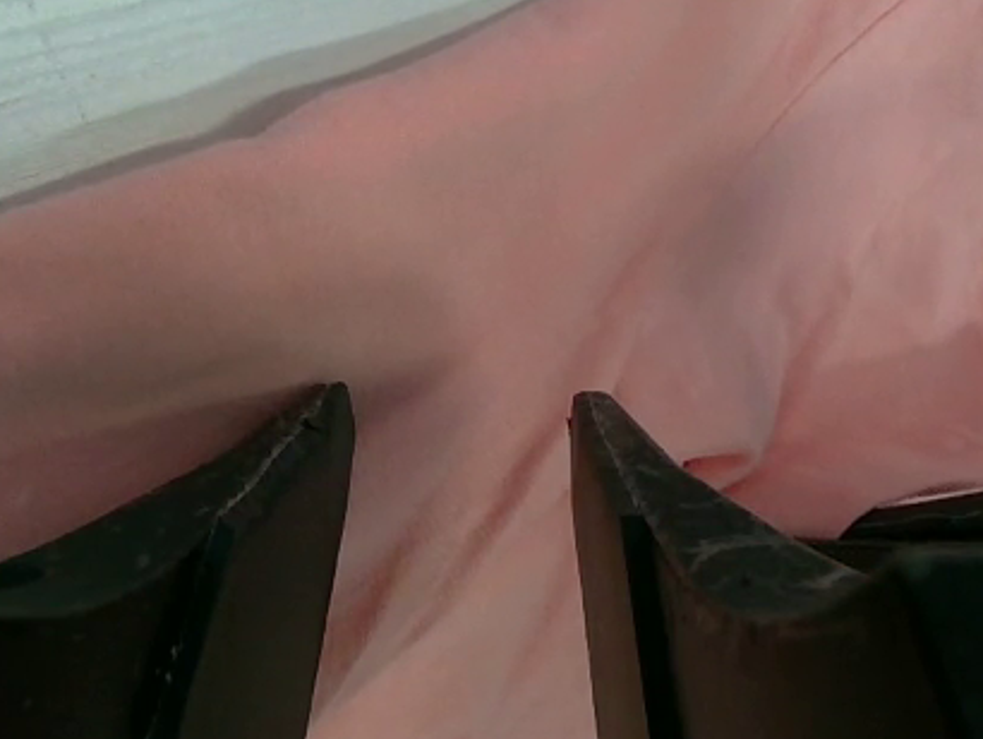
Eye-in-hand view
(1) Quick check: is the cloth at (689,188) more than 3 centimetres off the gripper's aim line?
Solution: Yes.
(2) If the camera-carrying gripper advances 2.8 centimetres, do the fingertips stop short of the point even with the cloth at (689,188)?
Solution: Yes.
